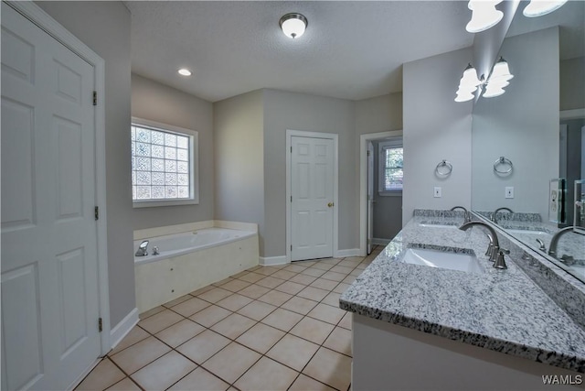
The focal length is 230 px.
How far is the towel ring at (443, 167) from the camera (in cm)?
243.9
